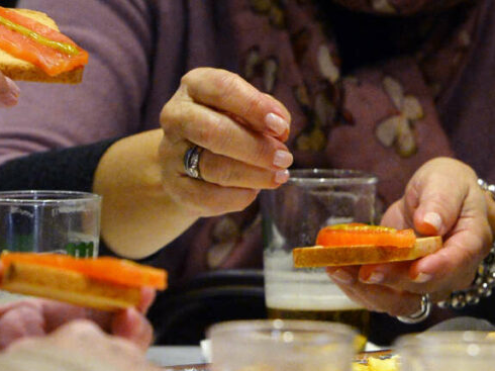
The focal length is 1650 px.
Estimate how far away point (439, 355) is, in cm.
77.9
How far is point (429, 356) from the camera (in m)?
0.782
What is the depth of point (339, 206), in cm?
160.0
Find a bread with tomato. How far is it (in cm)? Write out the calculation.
Pixel: (80, 279)
Edges: (3, 273), (165, 287)
Size in pixels = √((165 - 3)² + (287 - 273)²) = 163 px
True size ≈ 8.3 cm
Depth = focal length · true size / size in pixels = 1650 · 8.3 / 163 = 84.0 cm
